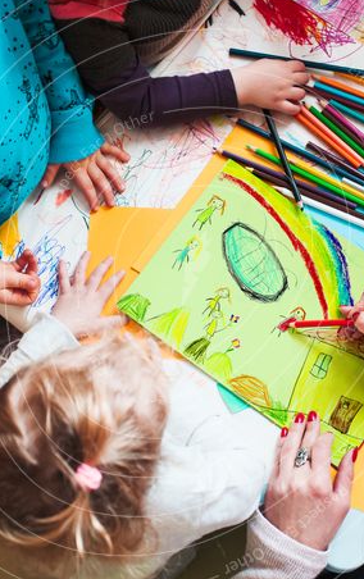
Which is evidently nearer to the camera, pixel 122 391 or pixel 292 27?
pixel 122 391

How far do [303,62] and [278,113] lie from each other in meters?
0.06

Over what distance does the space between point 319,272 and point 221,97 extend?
21 centimetres

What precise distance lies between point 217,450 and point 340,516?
12cm

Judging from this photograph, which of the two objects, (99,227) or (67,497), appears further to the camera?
(99,227)

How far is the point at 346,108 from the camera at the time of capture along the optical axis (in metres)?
0.86

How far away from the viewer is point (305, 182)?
2.72ft

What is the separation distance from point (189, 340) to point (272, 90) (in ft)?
0.89

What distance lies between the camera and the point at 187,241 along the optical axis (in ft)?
2.66

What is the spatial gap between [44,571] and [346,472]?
0.98ft

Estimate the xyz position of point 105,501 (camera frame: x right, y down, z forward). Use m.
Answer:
(-0.06, 0.18, 0.71)

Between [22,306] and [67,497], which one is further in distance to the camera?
[22,306]

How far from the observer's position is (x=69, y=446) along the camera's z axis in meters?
0.69

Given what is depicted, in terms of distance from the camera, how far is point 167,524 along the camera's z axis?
0.75 metres

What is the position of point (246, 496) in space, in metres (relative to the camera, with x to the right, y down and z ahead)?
(0.06, 0.18, 0.75)

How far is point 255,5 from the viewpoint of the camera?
3.00 ft

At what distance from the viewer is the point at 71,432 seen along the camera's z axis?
685 mm

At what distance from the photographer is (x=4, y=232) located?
869 millimetres

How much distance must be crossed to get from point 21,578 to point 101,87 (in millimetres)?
505

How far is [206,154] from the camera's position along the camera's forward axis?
0.86 meters

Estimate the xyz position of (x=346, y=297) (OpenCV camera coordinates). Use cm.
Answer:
(15, 1, 79)
